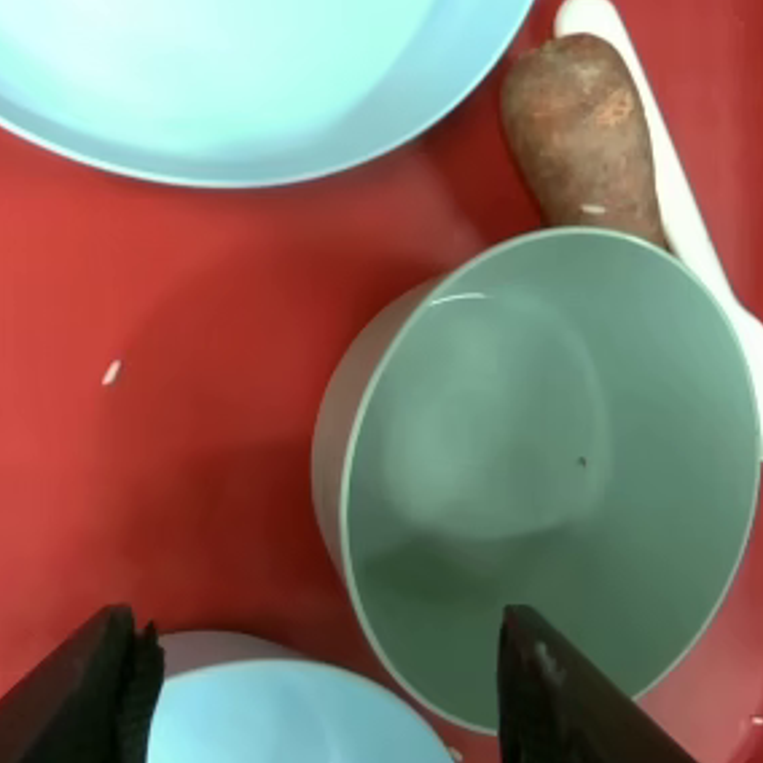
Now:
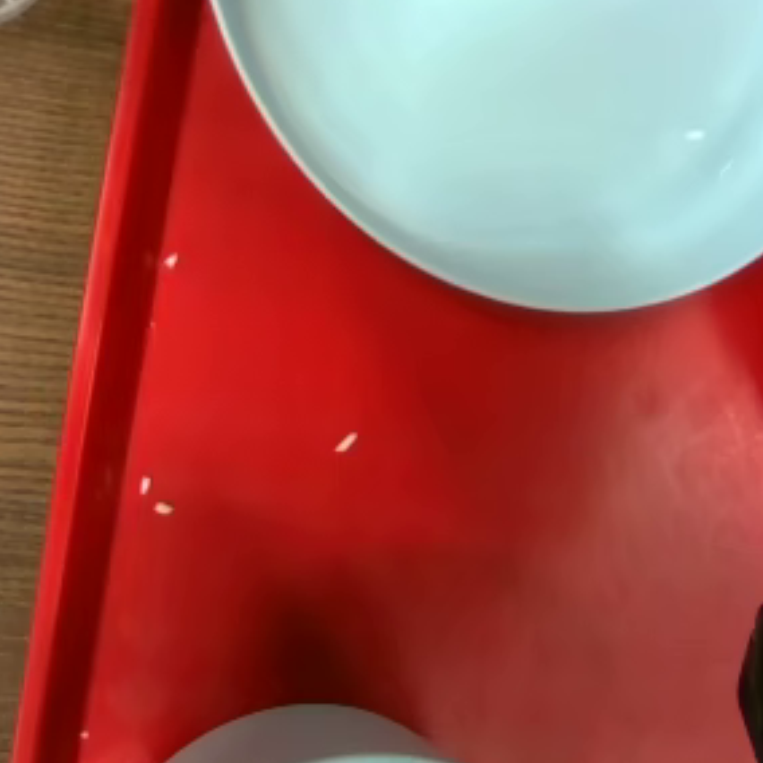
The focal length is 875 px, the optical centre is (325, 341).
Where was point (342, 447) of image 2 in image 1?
[108, 378]
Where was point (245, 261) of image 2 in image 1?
out of view
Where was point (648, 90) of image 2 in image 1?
out of view
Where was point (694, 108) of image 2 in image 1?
out of view
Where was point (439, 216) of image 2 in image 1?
[142, 117]
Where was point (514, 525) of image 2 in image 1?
[310, 410]
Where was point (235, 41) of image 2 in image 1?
out of view
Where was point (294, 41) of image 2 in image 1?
out of view
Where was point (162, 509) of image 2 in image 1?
out of view
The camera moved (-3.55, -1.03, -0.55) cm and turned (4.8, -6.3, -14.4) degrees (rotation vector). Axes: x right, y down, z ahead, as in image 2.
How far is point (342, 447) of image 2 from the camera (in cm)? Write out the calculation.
Match in image 1: (108, 378)
Lens distortion: small
Without the rotation = (108, 378) rotated by (-4.8, 6.3, 14.4) degrees = (195, 407)
Parallax in x = 195 − 342 = -147 px
Pixels from centre = 195 − 325 = -130 px
Depth = (focal length × move right − pixels from centre × move ahead) ÷ parallax = (875 × (-3.55) − (-130) × (-0.55)) ÷ (-147) = (-3106.25 − 71.5) ÷ (-147) = -3177.75 ÷ (-147) = 21.6 cm
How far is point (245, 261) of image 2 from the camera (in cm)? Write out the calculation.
Match in image 1: out of view, so can't triangulate
Estimated depth ≈ 20.4 cm
